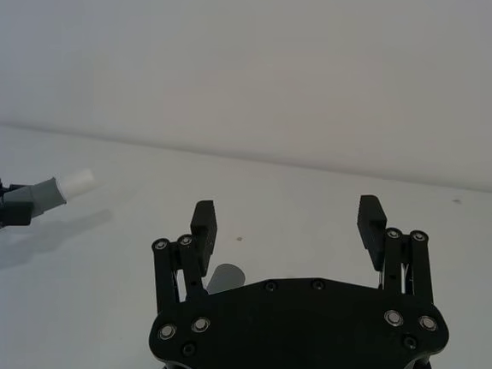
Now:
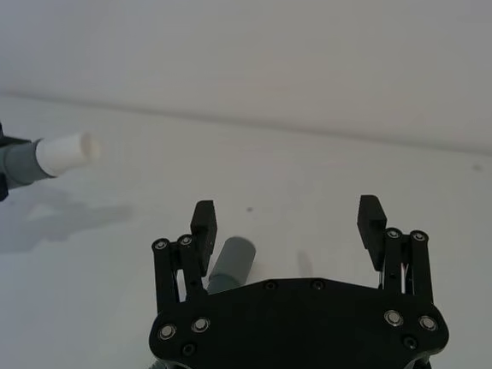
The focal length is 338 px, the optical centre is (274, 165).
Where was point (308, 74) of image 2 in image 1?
[296, 113]
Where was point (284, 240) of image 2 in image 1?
[271, 269]
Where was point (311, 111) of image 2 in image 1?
[298, 147]
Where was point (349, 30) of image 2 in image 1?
[334, 74]
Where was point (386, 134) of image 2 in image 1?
[369, 170]
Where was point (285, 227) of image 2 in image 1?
[272, 257]
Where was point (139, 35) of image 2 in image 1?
[137, 73]
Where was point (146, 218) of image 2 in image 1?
[137, 247]
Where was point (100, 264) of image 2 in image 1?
[88, 292]
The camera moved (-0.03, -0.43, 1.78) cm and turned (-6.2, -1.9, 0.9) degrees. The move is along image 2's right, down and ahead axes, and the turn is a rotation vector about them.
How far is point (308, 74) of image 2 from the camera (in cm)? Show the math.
Match in image 1: (296, 113)
Lens distortion: small
With the camera's turn undone = (296, 113) rotated by (6.2, 1.9, -0.9) degrees = (307, 74)
Disparity in x = 307 - 308 = -1 px, too small to triangulate
Depth by eye ≈ 39.9 cm
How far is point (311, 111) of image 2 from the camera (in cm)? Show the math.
Match in image 1: (298, 147)
Lens distortion: small
With the camera's turn undone = (298, 147) rotated by (6.2, 1.9, -0.9) degrees = (309, 109)
Disparity in x = 309 - 311 = -2 px, too small to triangulate
Depth by eye ≈ 42.3 cm
